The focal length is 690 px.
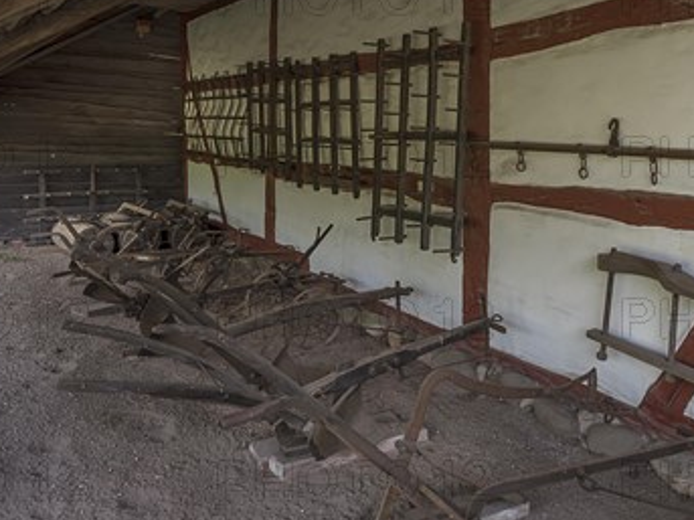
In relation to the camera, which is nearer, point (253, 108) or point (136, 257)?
point (136, 257)

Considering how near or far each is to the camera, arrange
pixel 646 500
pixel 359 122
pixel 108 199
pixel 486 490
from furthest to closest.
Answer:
pixel 108 199 → pixel 359 122 → pixel 646 500 → pixel 486 490

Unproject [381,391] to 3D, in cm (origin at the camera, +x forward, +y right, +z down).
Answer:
(399, 20, 74)

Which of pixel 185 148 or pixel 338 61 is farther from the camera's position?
pixel 185 148

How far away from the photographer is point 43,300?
19.9ft

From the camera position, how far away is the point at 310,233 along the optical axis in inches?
243

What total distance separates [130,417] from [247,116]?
12.8ft

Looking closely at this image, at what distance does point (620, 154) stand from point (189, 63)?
23.1 feet

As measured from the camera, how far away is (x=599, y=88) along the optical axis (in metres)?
3.15

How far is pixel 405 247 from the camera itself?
4.77 metres

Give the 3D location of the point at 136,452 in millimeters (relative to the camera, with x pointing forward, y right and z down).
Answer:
(3370, -957, 876)

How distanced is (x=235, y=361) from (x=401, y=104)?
6.55 ft

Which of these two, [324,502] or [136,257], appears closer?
[324,502]

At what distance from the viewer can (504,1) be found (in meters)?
3.67

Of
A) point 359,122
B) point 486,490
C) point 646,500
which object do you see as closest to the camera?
point 486,490

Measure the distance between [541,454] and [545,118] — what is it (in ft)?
5.46

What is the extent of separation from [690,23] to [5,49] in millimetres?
3981

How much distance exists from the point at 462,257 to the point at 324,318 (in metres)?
1.47

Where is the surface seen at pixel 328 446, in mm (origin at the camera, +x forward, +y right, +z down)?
(3085, -70, 801)

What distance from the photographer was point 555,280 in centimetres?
354

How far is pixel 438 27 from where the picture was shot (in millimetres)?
4182

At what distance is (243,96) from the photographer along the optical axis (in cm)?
710

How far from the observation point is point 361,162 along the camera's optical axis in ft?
16.9
